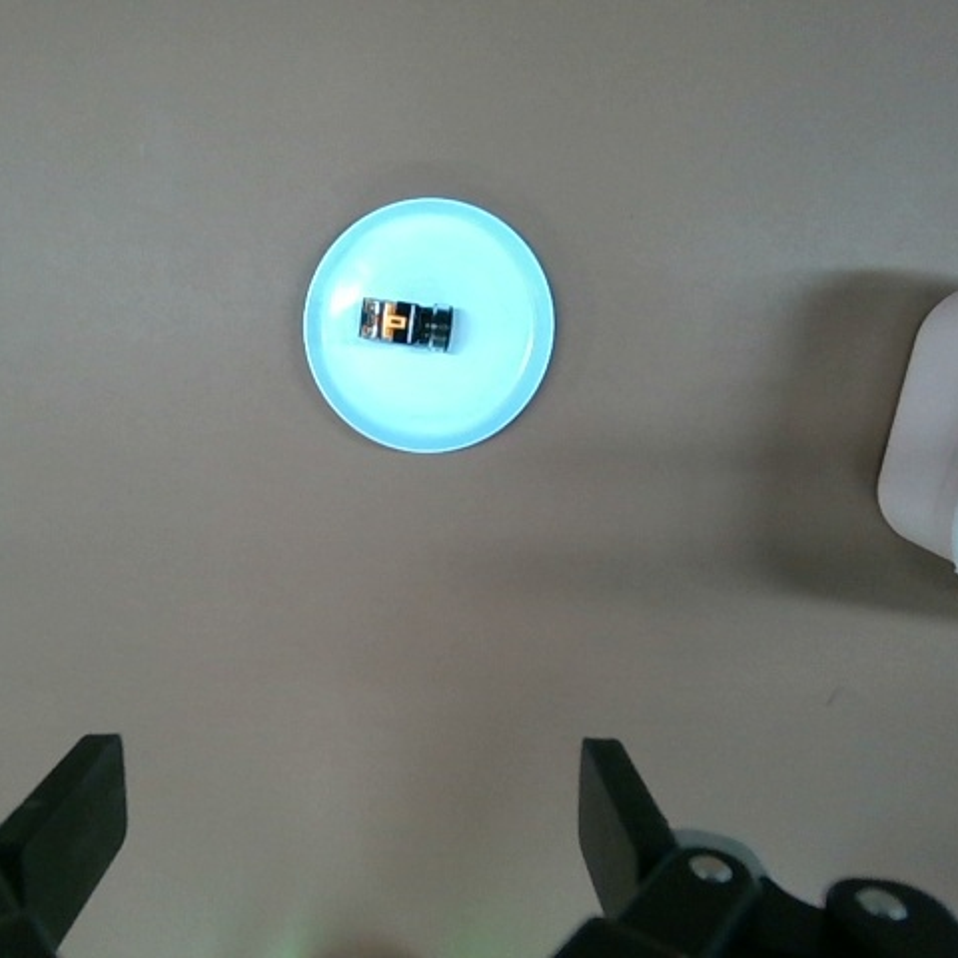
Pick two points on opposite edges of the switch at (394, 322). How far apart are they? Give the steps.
Physical span ≈ 6.9 cm
Edges: (359, 318), (452, 330)
Span in pixels = √((452 - 359)² + (330 - 318)²) = 94 px
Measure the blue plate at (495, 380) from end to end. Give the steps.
Physical span ≈ 18.7 cm
Edges: (429, 198), (429, 452)
Span in pixels = 452 - 198 = 254 px
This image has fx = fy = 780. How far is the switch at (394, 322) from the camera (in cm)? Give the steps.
Distance = focal length · physical span / span in pixels = 780 · 6.9 / 94 = 57.3 cm
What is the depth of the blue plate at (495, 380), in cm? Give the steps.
Distance = focal length · physical span / span in pixels = 780 · 18.7 / 254 = 57.4 cm
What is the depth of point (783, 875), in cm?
66.5
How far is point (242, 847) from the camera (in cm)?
67.5
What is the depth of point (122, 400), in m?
0.609
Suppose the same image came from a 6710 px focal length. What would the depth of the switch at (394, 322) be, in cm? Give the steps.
Distance = focal length · physical span / span in pixels = 6710 · 6.9 / 94 = 492.5 cm
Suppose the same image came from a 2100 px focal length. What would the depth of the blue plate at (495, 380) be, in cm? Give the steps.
Distance = focal length · physical span / span in pixels = 2100 · 18.7 / 254 = 154.6 cm
